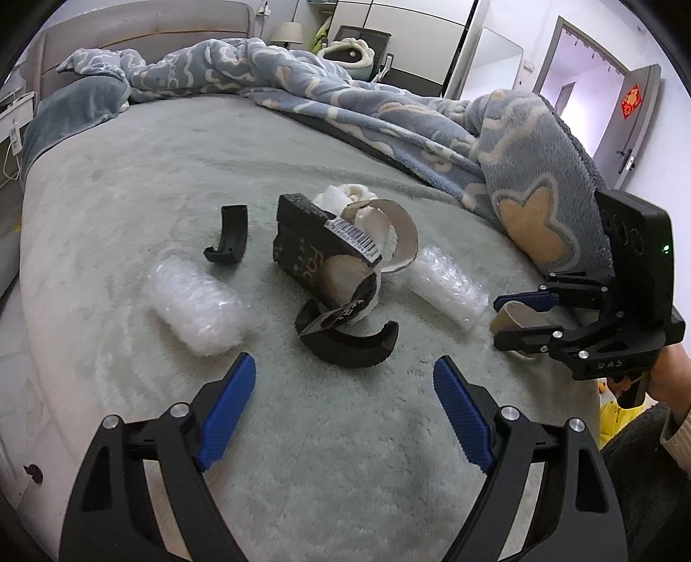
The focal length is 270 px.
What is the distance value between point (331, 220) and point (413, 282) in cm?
7.4

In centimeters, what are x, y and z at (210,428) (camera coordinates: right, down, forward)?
(-4.1, 4.5, 6.7)

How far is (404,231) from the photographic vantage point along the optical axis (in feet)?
0.557

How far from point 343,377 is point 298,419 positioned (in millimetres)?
33

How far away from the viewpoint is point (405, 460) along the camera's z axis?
10.7 cm

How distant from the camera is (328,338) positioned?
0.132 meters

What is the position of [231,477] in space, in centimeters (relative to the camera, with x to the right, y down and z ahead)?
(-4.9, 8.4, 8.7)

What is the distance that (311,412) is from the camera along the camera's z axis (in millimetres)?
117

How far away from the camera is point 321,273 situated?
0.138m

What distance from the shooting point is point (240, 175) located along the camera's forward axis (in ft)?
0.830

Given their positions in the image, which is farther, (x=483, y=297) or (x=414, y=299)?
(x=414, y=299)

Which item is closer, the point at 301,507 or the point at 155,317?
the point at 301,507

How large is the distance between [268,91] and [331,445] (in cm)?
71.5

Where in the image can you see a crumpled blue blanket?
[475, 129]

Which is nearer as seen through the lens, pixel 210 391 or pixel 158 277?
pixel 210 391

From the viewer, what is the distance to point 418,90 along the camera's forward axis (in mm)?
1527

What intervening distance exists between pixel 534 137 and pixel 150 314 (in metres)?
0.394

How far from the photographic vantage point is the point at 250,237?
0.190 metres

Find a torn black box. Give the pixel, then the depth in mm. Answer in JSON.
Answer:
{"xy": [311, 246], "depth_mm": 138}

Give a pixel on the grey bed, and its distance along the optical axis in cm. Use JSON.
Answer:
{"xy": [130, 173], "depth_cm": 22.4}
